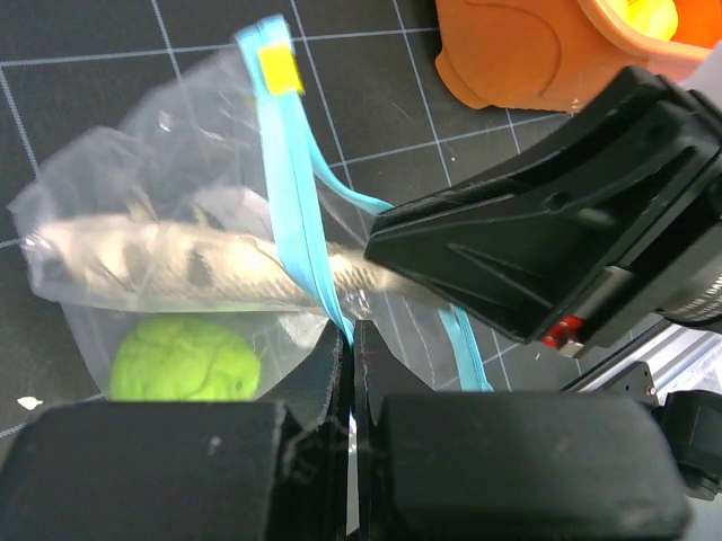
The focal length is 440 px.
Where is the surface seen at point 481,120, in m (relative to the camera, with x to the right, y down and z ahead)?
(0.121, -0.156, 0.448)

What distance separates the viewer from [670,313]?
0.170m

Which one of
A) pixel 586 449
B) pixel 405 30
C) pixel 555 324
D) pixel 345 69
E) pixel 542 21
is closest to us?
pixel 586 449

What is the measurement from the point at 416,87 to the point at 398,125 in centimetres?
4.6

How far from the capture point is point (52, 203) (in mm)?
274

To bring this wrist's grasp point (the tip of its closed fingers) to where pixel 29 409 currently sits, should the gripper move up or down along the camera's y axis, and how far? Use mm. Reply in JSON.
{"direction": "down", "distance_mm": 65}

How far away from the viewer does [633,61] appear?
31.6 cm

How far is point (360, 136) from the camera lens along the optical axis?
0.383 m

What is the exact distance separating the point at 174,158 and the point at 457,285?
0.215 meters

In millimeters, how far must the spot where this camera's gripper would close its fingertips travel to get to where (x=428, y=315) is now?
258

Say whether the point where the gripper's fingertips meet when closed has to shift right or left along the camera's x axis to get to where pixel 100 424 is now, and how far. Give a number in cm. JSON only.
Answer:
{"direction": "left", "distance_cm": 1.6}

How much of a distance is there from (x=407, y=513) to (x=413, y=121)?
0.414 metres

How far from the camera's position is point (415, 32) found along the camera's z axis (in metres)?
0.419

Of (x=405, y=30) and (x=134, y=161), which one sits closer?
(x=134, y=161)

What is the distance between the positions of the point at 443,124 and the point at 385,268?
27.8 centimetres

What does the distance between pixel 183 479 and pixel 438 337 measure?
38.5 centimetres

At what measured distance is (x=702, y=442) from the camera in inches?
14.44

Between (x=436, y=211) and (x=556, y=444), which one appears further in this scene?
(x=436, y=211)

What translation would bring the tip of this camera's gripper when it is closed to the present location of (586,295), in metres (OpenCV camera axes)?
(0.087, -0.010, 0.015)

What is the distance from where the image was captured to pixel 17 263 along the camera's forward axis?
0.268m

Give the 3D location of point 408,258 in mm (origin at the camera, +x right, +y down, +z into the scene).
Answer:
(20, -6, 187)

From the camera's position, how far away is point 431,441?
0.032 metres

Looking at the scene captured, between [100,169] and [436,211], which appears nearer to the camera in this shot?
[436,211]

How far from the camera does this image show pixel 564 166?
0.552 feet

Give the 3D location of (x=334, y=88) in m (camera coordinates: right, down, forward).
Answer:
(-0.023, -0.157, 0.375)

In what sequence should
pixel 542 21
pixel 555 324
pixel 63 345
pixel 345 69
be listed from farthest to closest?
pixel 345 69
pixel 542 21
pixel 63 345
pixel 555 324

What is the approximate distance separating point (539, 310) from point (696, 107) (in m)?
0.085
